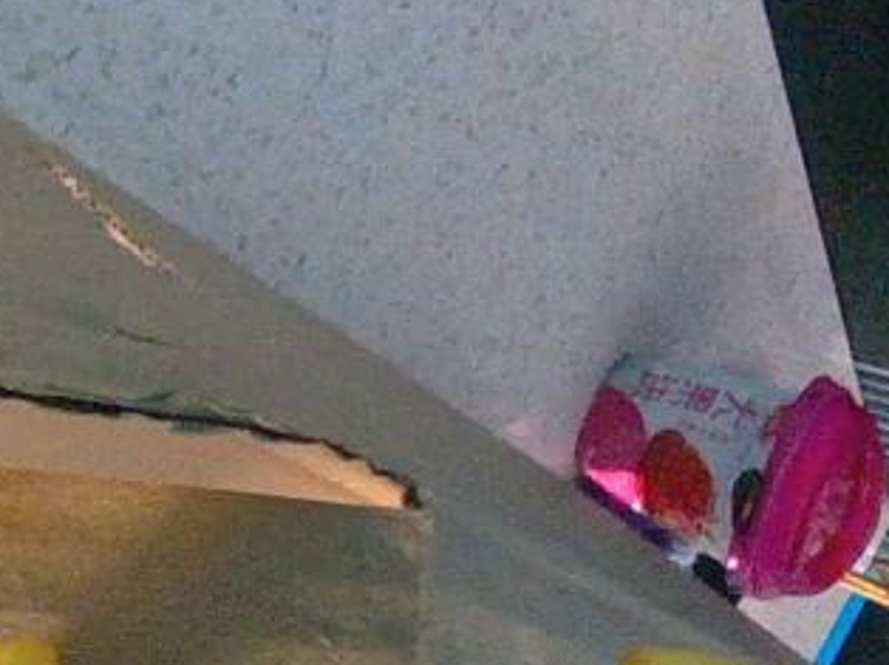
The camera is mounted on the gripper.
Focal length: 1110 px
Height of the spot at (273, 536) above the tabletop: 0.197m
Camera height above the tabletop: 0.265m
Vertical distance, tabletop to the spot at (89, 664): 0.194m
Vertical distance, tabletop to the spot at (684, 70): 0.000m
